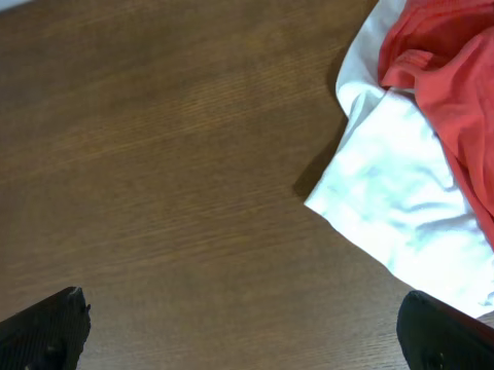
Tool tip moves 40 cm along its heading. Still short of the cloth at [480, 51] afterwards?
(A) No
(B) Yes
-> (A) No
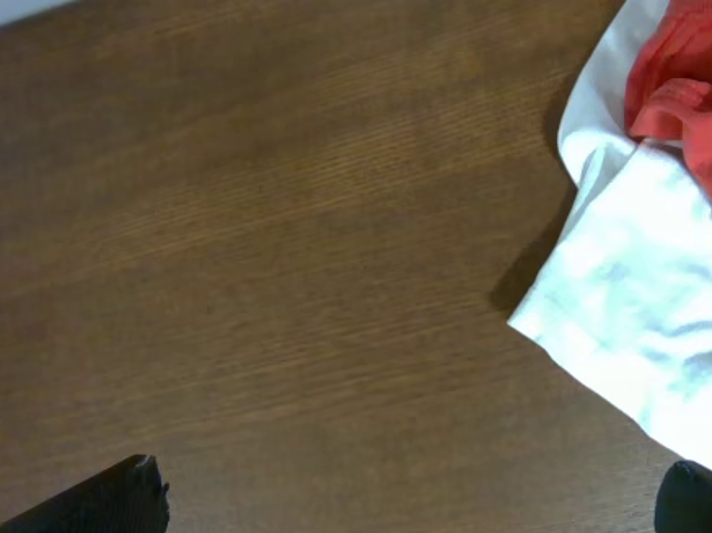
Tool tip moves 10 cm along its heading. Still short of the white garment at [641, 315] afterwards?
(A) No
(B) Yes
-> (B) Yes
